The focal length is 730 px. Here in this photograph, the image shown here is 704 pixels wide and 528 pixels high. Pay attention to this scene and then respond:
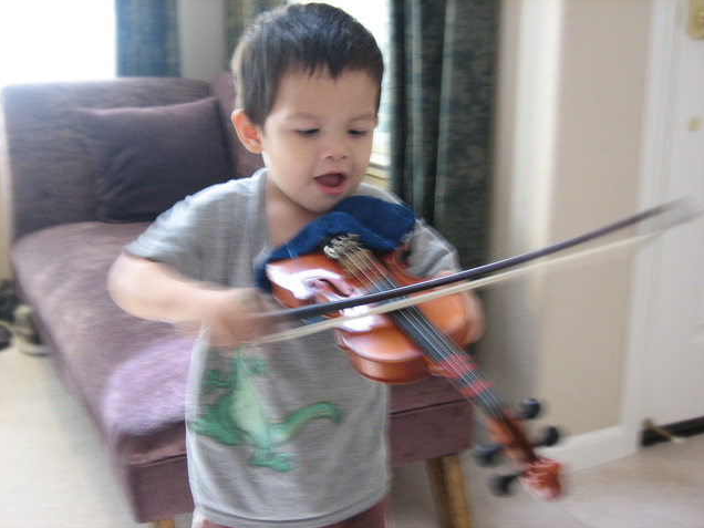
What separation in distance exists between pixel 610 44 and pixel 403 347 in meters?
1.13

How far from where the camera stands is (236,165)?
258cm

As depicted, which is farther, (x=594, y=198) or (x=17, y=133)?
(x=17, y=133)

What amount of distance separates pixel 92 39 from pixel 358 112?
2583mm

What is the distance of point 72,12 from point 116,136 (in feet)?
2.72

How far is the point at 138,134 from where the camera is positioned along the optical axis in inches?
96.7

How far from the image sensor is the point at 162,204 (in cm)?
246

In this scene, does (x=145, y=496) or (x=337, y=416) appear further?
(x=145, y=496)

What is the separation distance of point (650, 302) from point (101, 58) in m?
2.36

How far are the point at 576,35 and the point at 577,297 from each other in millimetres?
576

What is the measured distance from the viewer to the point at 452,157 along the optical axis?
1681mm

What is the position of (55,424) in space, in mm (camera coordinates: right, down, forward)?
(-824, 447, 2036)

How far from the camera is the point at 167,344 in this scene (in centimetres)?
152

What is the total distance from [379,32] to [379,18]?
5 cm

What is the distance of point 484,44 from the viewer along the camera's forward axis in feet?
5.38

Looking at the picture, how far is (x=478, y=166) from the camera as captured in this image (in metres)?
1.71

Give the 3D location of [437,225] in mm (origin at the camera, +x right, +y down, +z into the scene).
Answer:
(201, -91, 1714)

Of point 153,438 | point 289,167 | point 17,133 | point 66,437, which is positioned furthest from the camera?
point 17,133

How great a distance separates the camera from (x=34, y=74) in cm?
290

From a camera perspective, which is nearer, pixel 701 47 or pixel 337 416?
pixel 337 416

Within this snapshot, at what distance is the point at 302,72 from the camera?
0.76m

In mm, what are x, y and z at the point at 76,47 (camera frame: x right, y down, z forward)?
(-1119, -883, 2974)

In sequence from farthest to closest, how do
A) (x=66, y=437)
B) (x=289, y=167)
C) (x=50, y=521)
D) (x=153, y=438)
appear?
(x=66, y=437)
(x=50, y=521)
(x=153, y=438)
(x=289, y=167)
